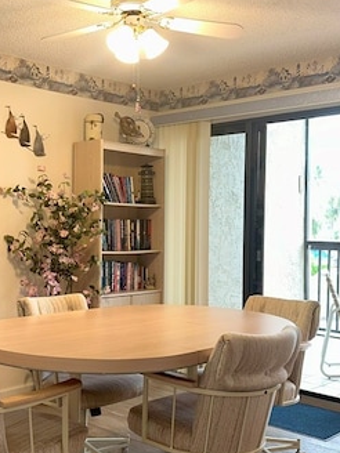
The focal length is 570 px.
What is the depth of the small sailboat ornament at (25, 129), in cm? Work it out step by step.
Edges: (23, 115), (23, 147)
True size ≈ 23.4 cm
Apparent size = 147 - 115 = 32 px
Distance from the camera = focal length × true size / apparent size = 570 × 23.4 / 32 = 416.8 cm
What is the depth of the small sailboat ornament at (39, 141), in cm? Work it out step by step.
Edges: (36, 126), (39, 157)
True size ≈ 24.0 cm
Apparent size = √((39 - 36)² + (157 - 126)²) = 31 px
Distance from the camera = focal length × true size / apparent size = 570 × 24.0 / 31 = 441.3 cm
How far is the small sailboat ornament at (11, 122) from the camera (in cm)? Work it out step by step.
Edges: (9, 106), (10, 138)
True size ≈ 23.3 cm
Apparent size = √((10 - 9)² + (138 - 106)²) = 32 px
Distance from the camera = focal length × true size / apparent size = 570 × 23.3 / 32 = 415.0 cm
